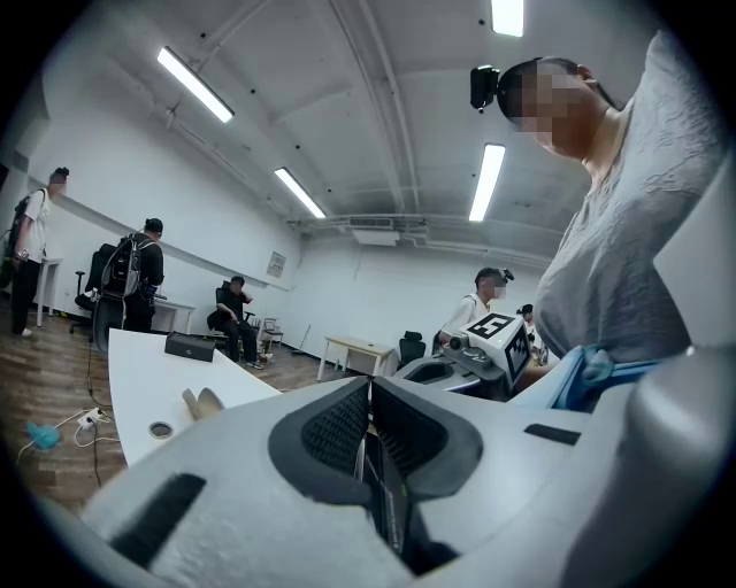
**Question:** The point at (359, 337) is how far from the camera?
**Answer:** Approximately 358 centimetres.

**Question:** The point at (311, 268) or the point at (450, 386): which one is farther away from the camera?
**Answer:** The point at (311, 268).

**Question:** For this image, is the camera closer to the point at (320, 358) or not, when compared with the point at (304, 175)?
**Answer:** No.

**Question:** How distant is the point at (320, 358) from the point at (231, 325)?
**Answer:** Approximately 210 centimetres.

